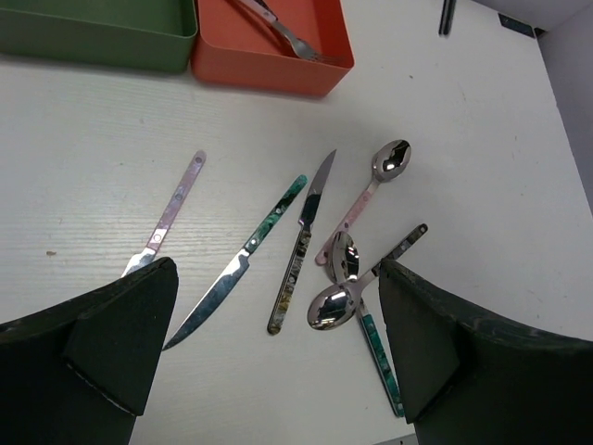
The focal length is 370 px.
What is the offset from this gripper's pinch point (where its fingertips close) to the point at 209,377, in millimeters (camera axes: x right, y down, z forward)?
(-68, 122, 182)

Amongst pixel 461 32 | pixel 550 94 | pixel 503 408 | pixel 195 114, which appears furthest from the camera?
pixel 550 94

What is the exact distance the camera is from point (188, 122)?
38.8 cm

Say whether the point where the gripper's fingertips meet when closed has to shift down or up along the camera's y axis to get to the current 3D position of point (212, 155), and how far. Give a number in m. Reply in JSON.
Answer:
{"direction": "up", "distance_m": 0.092}

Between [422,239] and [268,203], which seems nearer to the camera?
[268,203]

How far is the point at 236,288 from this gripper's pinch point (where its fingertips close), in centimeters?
22.3

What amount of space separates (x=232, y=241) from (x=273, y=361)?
0.126 m

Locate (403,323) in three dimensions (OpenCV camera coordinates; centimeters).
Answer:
(3.6, 3.1, 11.5)

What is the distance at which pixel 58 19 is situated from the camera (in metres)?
0.303

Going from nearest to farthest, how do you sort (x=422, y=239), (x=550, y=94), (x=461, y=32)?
1. (x=422, y=239)
2. (x=461, y=32)
3. (x=550, y=94)

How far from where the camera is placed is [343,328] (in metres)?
0.399

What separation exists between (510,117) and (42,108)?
698mm

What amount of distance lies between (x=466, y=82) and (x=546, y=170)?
215 mm

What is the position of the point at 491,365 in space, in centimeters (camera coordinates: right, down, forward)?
(3.6, 2.5, 6.5)

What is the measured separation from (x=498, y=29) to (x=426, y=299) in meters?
0.820

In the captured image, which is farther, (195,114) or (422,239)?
(422,239)

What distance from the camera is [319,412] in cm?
36.4

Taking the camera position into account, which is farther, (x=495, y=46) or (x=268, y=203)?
(x=495, y=46)

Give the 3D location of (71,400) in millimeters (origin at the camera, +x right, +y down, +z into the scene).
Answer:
(-48, 38, 79)

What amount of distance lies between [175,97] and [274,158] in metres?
0.125

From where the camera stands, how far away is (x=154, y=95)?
381 mm

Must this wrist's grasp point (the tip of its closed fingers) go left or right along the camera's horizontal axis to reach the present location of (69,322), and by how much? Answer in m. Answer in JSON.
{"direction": "left", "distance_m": 0.044}

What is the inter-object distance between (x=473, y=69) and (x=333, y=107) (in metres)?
0.334

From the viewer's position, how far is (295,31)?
1.591 feet

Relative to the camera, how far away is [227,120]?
0.408m

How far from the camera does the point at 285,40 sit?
0.452 m

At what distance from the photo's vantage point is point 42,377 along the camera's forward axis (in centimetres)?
7.0
